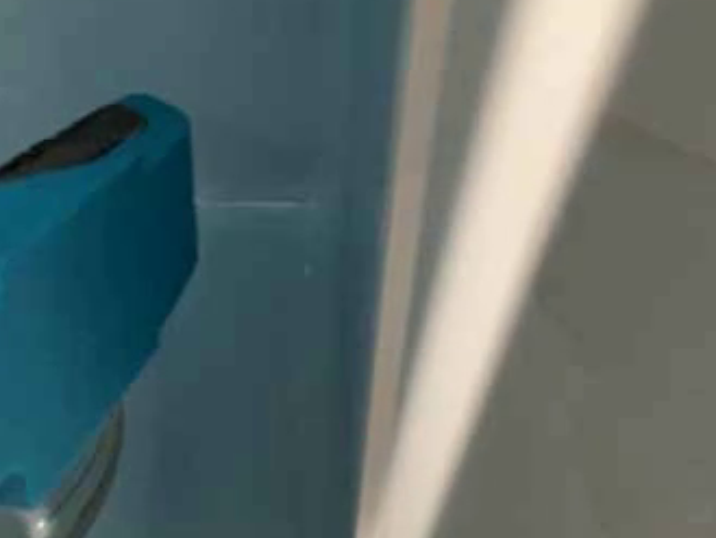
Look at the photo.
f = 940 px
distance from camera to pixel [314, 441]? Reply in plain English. Pixel [314, 441] sits about 0.197 metres away.
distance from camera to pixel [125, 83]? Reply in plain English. Pixel [125, 83] sits about 0.226 metres away.
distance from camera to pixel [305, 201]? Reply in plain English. Pixel [305, 201] sits about 0.246 metres away.
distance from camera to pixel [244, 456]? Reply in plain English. Pixel [244, 456] sits about 0.193 metres away.
